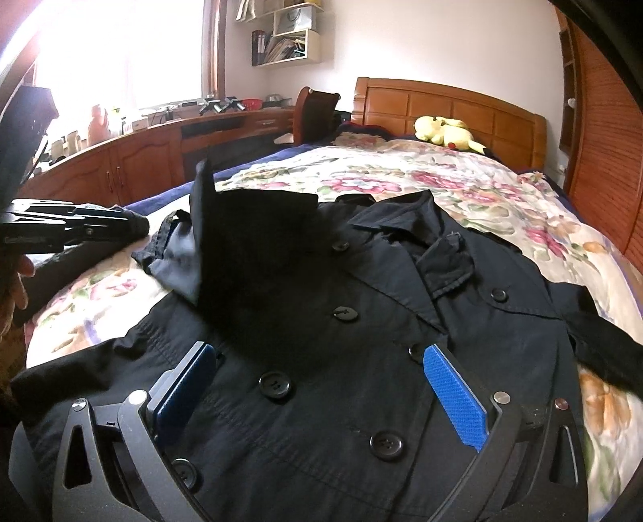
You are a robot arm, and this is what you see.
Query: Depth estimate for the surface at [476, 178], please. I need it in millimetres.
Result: approximately 892mm
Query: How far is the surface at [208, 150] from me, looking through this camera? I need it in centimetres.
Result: approximately 121.2cm
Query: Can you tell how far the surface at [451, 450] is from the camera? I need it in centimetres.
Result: approximately 11.1cm
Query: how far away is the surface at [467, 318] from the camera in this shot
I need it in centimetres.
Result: approximately 22.3cm
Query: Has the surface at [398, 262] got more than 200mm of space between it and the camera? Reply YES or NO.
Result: YES
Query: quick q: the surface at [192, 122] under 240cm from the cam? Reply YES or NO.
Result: YES
